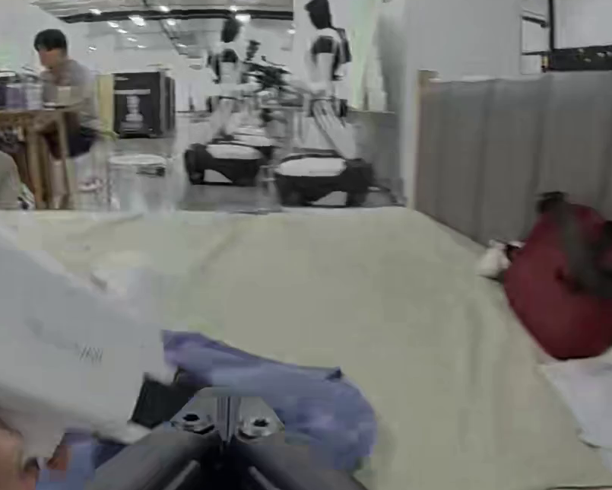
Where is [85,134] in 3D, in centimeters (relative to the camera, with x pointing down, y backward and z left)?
(-70.4, -247.0, 141.1)

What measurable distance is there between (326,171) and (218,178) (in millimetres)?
1209

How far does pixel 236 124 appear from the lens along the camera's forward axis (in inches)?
157.31

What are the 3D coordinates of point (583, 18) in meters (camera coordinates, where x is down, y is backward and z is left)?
(-3.437, -5.522, -4.668)

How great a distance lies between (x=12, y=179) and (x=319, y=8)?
7.715 ft

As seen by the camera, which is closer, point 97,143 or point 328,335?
point 328,335

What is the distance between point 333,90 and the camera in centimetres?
297.5

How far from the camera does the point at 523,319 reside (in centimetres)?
55.0

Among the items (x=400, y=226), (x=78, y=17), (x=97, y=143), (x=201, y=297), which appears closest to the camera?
(x=201, y=297)

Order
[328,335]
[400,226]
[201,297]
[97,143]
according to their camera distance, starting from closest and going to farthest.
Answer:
[328,335]
[201,297]
[400,226]
[97,143]

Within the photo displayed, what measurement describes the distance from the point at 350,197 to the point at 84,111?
1.900 m

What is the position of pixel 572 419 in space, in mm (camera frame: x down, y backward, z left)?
(176, -365, -270)

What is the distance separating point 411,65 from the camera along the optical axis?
292.8cm

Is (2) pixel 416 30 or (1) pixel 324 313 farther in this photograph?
(2) pixel 416 30

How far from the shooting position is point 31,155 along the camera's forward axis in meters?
1.749

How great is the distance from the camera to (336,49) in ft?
9.098

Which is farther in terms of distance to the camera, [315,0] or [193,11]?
[193,11]

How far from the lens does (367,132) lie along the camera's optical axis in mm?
3748

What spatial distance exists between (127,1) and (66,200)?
6.382 metres

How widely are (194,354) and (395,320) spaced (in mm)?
271

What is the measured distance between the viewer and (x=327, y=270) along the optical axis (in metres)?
0.727

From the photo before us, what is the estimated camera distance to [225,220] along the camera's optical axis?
99.0 centimetres

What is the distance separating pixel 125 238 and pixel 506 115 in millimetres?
787
